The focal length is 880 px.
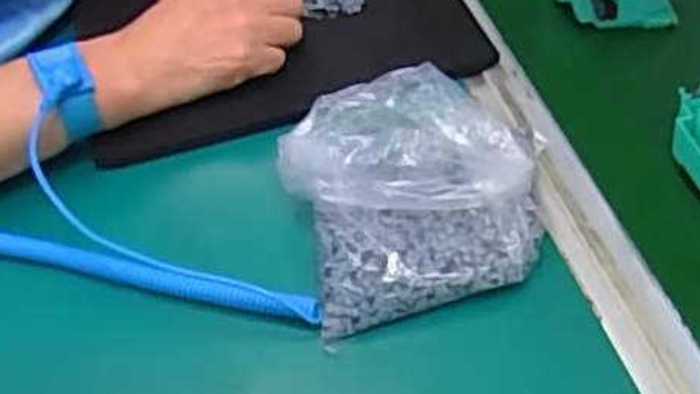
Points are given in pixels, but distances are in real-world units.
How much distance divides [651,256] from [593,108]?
182 mm

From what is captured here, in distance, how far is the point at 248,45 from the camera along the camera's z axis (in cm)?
52.3

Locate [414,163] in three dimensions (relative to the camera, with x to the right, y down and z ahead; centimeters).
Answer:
(3.2, -1.6, 43.3)

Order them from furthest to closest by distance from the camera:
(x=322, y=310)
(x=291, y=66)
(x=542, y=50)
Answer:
(x=542, y=50)
(x=291, y=66)
(x=322, y=310)

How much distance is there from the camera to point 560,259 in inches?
17.74

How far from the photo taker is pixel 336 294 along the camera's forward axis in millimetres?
428

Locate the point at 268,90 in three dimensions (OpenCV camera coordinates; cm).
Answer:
(-5.0, -6.6, 54.5)

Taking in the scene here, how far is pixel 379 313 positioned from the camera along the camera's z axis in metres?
0.425

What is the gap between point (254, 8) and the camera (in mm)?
537

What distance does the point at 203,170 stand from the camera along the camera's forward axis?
53.7 cm

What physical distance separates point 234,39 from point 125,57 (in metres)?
0.063

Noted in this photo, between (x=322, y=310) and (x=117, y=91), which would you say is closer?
(x=322, y=310)

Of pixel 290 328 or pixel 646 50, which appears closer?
pixel 290 328

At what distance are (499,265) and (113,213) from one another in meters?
0.231

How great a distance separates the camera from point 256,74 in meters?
0.539

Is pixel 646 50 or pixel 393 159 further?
pixel 646 50

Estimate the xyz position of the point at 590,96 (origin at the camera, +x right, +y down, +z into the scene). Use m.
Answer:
(0.173, -0.073, 0.624)

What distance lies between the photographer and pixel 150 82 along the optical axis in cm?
51.4

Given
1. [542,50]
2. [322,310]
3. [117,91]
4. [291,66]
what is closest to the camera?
[322,310]

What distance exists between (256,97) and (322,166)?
0.361 ft

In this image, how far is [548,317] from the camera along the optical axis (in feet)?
1.406

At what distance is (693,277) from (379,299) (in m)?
0.170

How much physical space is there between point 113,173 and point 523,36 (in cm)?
30.4
